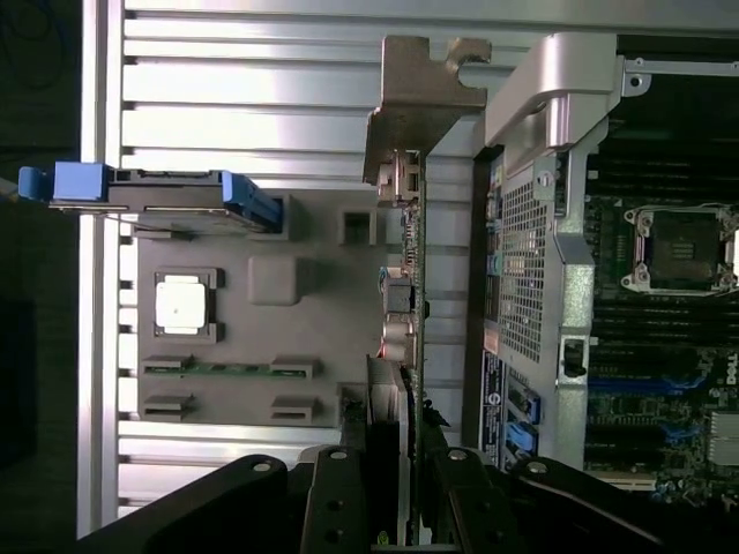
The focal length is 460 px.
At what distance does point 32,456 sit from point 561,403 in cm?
155.6

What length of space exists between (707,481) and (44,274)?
150.7 centimetres

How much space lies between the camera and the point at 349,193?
0.399m

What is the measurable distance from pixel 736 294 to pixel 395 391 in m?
0.393

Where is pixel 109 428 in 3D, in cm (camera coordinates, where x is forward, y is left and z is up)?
(41.2, 23.7, -13.4)

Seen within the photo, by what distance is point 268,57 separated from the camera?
15.74 inches

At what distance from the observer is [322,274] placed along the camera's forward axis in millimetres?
401

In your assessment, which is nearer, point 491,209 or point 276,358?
point 491,209

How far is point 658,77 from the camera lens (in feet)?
0.780

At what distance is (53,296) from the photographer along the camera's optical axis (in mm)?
1270

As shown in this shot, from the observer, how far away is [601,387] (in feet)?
1.267

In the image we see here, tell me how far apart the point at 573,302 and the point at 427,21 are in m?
0.295

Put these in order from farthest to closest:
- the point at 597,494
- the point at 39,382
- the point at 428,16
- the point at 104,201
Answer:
the point at 39,382 → the point at 428,16 → the point at 104,201 → the point at 597,494

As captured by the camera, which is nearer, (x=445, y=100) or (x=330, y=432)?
(x=445, y=100)

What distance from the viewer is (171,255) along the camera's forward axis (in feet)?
1.309

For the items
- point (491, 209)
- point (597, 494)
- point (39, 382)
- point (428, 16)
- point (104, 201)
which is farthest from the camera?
point (39, 382)

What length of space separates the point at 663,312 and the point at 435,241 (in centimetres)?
20.2

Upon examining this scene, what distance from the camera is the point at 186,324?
387 millimetres

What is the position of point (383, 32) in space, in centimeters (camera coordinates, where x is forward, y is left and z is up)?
(39.7, -1.3, 22.0)

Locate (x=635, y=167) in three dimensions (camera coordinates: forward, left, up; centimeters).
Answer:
(37.9, -22.5, 9.6)

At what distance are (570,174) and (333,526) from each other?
0.756 ft

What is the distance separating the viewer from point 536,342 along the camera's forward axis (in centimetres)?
26.9
